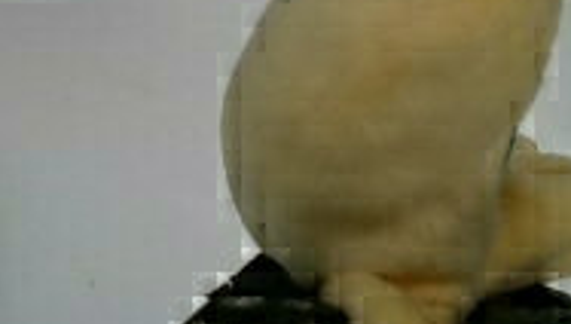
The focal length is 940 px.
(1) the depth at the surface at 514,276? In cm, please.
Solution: Approximately 16.1 cm.
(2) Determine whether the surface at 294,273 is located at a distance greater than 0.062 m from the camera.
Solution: Yes.
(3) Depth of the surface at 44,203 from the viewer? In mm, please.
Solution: Approximately 517 mm.
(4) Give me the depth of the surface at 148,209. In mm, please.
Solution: Approximately 520 mm.
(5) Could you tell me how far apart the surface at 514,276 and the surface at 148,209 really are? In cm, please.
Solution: Approximately 37.6 cm.
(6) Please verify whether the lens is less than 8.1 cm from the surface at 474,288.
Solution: No.
